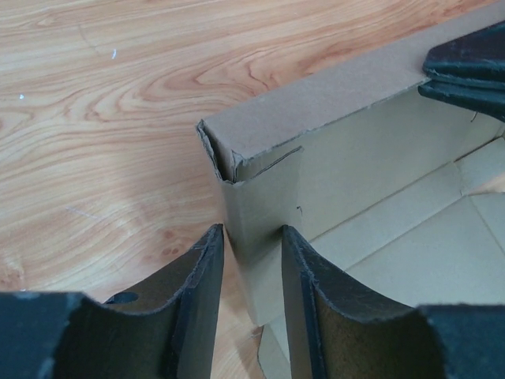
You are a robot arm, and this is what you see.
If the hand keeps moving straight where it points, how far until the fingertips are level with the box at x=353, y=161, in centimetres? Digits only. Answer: 3.8
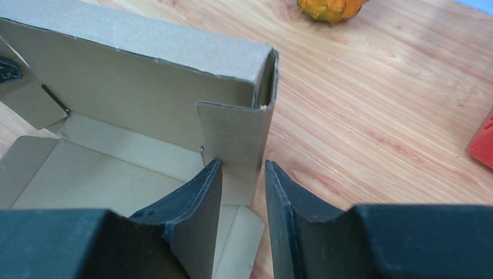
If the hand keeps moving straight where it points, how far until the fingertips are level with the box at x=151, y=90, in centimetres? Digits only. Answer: 4.6
